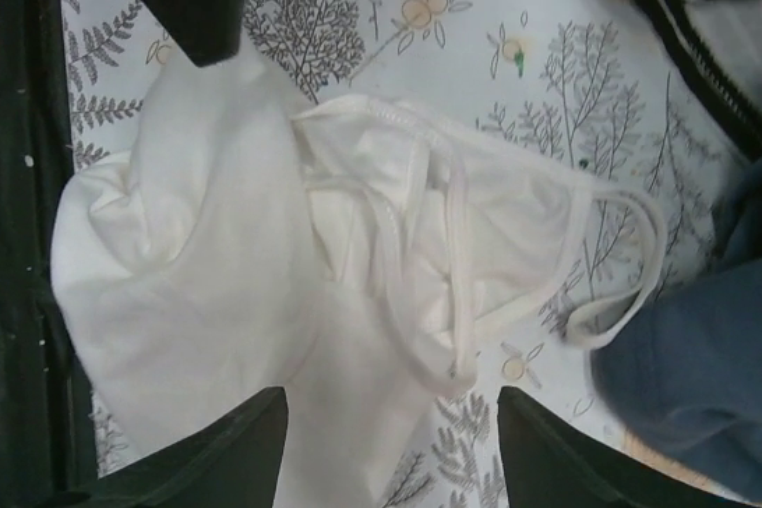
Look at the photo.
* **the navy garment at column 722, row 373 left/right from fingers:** 4.6 in right
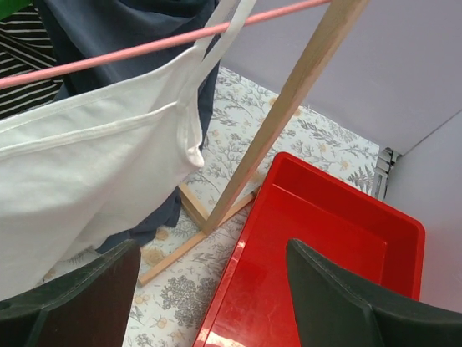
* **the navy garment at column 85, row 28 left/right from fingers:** 4.0 in left
